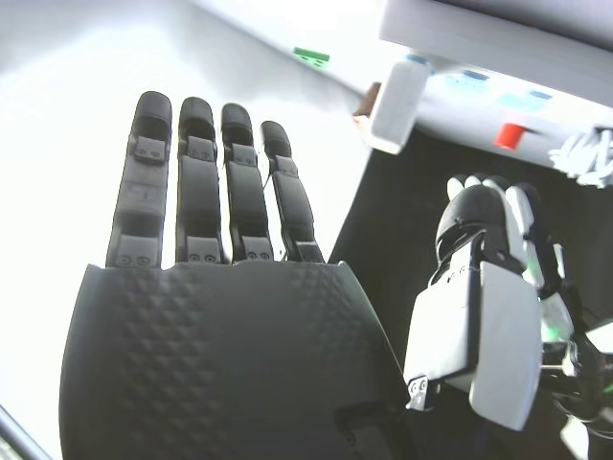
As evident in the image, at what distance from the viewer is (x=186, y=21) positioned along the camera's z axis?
36.7 cm

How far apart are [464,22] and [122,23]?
364 mm

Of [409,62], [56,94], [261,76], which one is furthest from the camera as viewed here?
[261,76]

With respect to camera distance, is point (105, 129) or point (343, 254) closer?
point (105, 129)

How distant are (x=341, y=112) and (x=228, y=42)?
23.4 cm

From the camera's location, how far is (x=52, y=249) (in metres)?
0.365

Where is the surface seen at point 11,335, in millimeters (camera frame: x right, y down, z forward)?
(-377, 113, 363)

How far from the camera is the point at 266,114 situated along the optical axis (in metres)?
0.477

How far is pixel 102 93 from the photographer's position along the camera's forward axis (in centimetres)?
34.6

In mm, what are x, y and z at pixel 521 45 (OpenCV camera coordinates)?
(132, -124, 178)

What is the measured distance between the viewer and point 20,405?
375 millimetres

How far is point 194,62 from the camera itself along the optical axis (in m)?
0.390

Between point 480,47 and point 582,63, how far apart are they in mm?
62

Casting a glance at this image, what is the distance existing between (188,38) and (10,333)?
0.436m

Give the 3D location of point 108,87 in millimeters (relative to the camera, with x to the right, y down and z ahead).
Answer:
(-236, -188, 347)

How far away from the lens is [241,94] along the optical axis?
44.2cm

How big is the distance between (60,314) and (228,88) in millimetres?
385

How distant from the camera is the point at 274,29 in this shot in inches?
14.24

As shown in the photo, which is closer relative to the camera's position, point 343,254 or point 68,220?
point 68,220

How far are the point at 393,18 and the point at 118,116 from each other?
33.7cm

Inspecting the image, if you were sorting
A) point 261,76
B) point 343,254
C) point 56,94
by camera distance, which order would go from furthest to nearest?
point 343,254
point 261,76
point 56,94

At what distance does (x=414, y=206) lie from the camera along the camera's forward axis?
2.405ft

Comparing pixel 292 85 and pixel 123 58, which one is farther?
pixel 292 85
